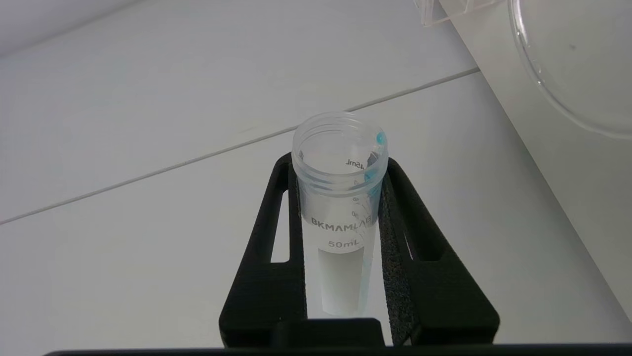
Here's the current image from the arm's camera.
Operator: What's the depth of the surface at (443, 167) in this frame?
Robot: 34.8 cm
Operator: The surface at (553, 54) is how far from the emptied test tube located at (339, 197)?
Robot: 9.3 cm
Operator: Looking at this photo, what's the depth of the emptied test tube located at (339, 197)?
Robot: 10.9 cm
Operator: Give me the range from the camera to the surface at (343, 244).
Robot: 12.2 cm
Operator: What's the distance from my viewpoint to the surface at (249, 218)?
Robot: 38.4 cm
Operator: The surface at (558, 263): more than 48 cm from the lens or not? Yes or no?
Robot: No
